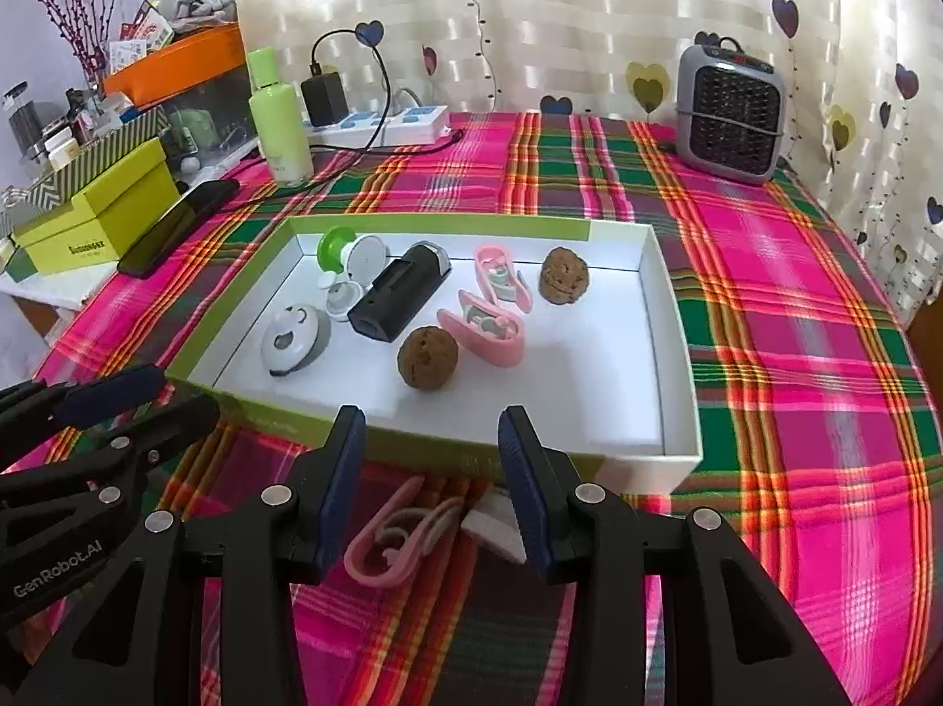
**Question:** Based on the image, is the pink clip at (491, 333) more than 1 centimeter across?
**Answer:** Yes.

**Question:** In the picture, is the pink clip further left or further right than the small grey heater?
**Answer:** Left.

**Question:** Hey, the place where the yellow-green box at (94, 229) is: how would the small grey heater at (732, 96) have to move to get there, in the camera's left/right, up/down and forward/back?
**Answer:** Left by 66.1 centimeters, down by 10.3 centimeters, forward by 8.7 centimeters.

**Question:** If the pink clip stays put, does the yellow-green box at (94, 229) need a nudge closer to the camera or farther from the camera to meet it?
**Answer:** Closer.

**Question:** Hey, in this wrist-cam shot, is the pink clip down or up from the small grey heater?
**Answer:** Down.

